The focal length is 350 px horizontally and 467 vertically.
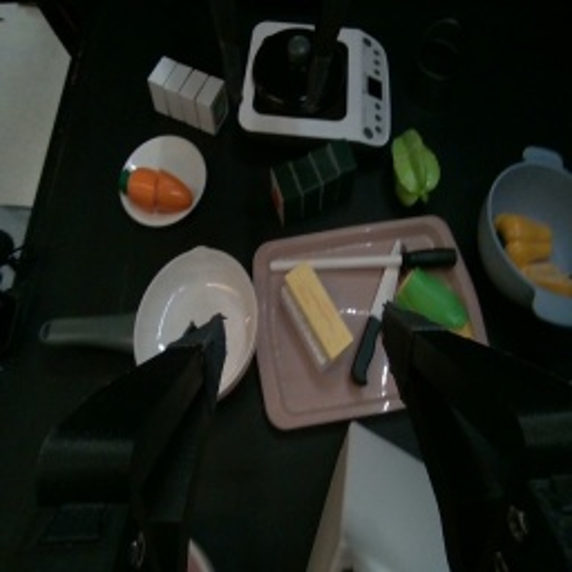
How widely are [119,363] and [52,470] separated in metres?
0.31

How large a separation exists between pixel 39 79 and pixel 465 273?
159.3 centimetres

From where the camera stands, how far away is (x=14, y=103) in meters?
1.27

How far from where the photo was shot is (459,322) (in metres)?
0.32

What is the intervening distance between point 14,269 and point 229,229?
232 millimetres

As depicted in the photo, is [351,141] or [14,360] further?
[351,141]

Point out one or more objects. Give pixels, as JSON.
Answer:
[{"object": "tray", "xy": [392, 383]}]

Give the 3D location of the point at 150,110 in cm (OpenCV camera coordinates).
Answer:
(-18.6, -17.6, 47.3)

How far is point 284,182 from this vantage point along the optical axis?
0.38m

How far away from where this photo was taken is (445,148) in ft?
1.48

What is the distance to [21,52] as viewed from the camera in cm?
137.5

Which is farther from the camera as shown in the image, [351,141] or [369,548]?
[351,141]

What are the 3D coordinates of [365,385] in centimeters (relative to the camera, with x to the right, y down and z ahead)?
(7.3, 7.1, 33.0)

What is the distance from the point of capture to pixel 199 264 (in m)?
0.36

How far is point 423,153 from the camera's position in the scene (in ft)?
1.33

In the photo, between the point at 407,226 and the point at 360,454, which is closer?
the point at 360,454

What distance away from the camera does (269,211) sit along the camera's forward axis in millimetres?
413

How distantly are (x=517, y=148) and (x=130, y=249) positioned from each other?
491 millimetres
